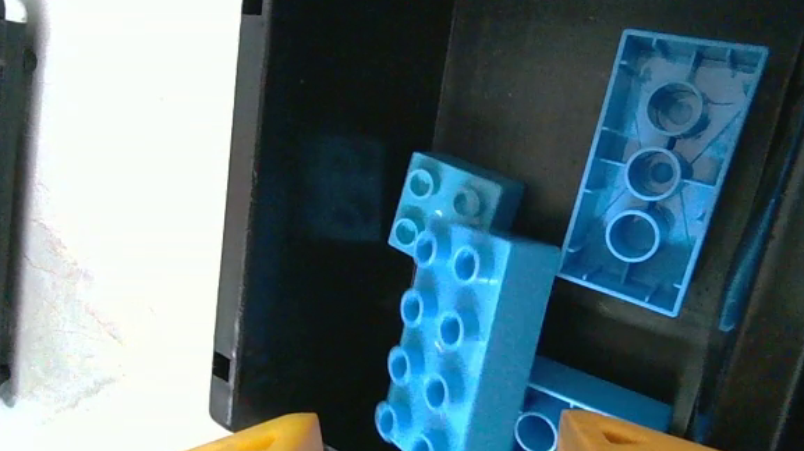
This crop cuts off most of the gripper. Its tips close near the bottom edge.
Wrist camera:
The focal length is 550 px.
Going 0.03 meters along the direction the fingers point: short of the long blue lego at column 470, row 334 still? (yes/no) Yes.
